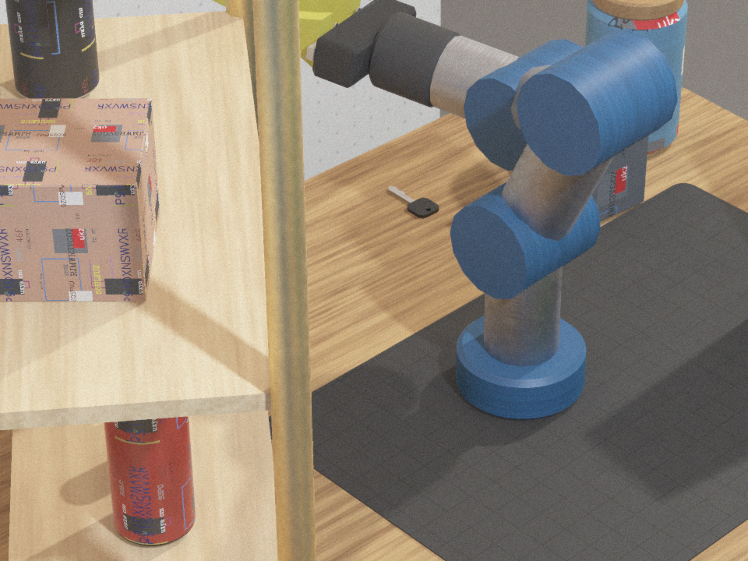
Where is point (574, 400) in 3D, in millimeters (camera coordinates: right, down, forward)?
(139, 84, 1608)

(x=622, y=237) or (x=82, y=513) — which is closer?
(x=82, y=513)

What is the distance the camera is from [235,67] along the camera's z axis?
4.857 feet

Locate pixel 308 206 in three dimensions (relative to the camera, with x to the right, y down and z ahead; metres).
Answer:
(-0.051, -0.059, 1.822)

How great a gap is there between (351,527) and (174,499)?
4.87 inches

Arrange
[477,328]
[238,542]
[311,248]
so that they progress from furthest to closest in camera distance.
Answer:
[311,248] > [477,328] > [238,542]

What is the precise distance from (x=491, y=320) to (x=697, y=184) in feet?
1.087

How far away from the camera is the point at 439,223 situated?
1.801m

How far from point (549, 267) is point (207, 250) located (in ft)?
1.011

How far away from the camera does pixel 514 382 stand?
5.182 ft

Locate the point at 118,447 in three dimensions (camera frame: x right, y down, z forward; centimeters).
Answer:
(-15.8, 10.4, 143.6)

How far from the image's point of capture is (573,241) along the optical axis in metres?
1.542

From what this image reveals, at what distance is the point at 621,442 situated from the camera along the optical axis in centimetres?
157.8

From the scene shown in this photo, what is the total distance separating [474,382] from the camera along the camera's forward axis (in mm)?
1595

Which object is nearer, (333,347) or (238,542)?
(238,542)

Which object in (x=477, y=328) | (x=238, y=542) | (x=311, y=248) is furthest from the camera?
(x=311, y=248)

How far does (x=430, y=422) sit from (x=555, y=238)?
0.166 meters

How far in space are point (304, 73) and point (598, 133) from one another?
0.747 meters

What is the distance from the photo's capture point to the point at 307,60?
164.1 centimetres

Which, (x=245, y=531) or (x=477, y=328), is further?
(x=477, y=328)

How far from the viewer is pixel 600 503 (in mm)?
1527

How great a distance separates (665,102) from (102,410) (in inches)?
17.51

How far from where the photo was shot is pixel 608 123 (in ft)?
4.636
